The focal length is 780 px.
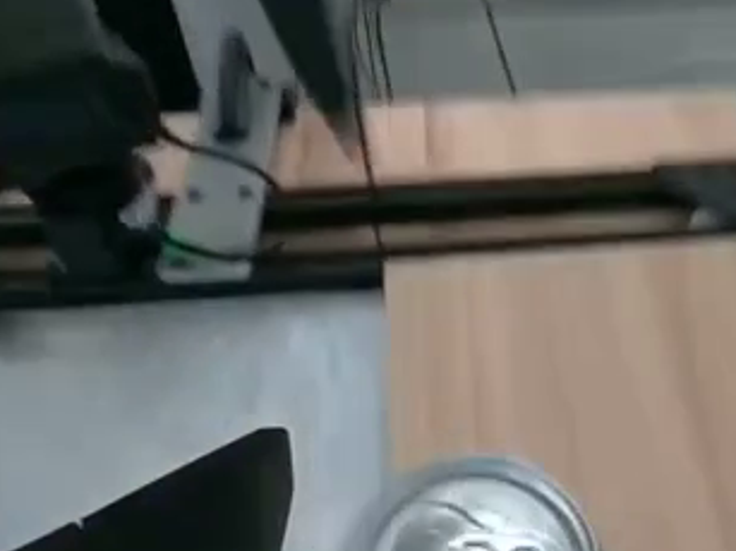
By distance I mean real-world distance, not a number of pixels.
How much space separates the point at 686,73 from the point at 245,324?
2.021 metres

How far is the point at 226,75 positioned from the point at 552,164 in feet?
0.691

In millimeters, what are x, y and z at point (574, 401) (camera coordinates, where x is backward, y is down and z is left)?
(-326, 55, -90)

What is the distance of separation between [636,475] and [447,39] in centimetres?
219.1

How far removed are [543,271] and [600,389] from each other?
0.076 m

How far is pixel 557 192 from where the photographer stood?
0.458m

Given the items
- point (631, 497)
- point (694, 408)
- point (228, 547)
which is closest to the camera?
point (228, 547)

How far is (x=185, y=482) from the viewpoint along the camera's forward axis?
87 mm

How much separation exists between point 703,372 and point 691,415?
2.5 cm

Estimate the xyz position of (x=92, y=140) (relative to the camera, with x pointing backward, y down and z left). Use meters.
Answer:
(-0.385, -0.062, 0.125)

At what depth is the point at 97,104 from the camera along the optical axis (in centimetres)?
37.6

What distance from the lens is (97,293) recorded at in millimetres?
454

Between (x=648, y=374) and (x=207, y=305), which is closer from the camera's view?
(x=648, y=374)

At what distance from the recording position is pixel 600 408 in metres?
0.322

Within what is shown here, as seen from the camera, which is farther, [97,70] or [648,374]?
[97,70]

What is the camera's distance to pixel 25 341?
0.452 m

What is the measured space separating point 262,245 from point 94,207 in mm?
88

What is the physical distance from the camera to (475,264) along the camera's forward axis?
0.390 m

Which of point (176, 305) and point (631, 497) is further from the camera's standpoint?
point (176, 305)

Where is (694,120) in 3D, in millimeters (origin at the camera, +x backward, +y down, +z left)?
(-515, -107, -224)

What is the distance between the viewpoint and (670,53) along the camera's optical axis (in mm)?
2191

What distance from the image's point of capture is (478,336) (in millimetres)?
358

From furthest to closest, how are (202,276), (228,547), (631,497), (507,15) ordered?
(507,15)
(202,276)
(631,497)
(228,547)
